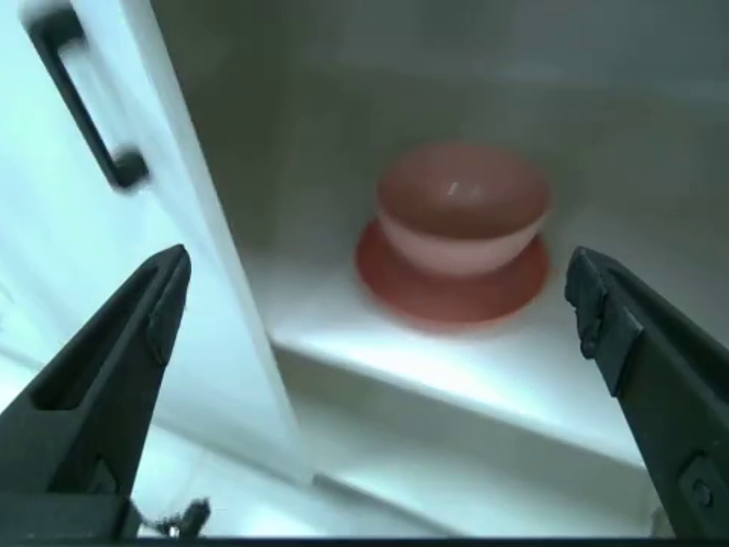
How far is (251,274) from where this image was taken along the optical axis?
1.492ft

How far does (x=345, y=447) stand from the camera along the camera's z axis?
0.628m

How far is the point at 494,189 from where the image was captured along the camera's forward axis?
43.4 cm

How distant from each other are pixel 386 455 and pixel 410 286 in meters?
0.296

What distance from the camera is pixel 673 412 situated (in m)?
0.086

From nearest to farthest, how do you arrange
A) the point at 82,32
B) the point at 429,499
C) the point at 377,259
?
the point at 82,32 → the point at 377,259 → the point at 429,499

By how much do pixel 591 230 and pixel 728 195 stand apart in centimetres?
14.1

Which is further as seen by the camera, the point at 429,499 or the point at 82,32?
the point at 429,499

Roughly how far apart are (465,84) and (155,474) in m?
0.715

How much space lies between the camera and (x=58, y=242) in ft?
1.343

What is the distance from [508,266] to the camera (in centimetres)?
40.8

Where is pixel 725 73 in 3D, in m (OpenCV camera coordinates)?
(0.409, -0.226, 0.576)

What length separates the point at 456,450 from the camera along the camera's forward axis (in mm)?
608

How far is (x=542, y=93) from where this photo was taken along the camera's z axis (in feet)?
2.013

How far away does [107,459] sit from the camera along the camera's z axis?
0.255 feet

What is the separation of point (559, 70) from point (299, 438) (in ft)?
1.783

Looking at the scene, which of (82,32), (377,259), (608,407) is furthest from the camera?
(377,259)

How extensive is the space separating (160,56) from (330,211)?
265 mm

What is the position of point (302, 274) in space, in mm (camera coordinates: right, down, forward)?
(-55, 2, 450)

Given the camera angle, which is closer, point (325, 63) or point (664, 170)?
point (664, 170)

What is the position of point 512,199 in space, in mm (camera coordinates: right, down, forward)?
(123, -61, 419)

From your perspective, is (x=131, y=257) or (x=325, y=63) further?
(x=325, y=63)

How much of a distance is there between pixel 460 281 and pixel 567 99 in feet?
1.091
